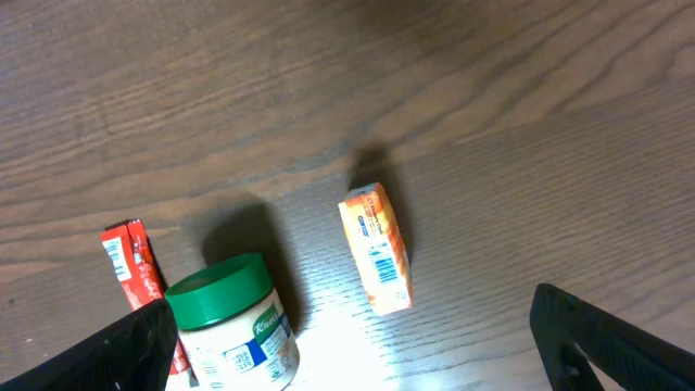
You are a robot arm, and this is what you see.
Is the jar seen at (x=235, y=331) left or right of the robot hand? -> Left, no doubt.
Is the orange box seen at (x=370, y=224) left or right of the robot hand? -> Right, no doubt.
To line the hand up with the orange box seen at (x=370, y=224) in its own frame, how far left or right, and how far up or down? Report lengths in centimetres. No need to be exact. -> It's 1 centimetre right and 3 centimetres down in the gripper's frame.
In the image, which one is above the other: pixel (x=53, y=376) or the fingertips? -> In the image, the fingertips are above pixel (x=53, y=376).
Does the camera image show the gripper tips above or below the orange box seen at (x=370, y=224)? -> The gripper tips appear below the orange box seen at (x=370, y=224) in the camera image.
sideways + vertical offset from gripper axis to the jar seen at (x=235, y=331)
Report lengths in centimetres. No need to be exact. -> The sideways and vertical offset from the gripper's axis to the jar seen at (x=235, y=331) is 7 centimetres left and 9 centimetres down.
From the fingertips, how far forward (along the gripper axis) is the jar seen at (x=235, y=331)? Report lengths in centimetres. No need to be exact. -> The jar seen at (x=235, y=331) is 8 centimetres ahead.
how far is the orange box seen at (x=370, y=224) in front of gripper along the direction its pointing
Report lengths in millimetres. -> 108 millimetres along the approach axis.
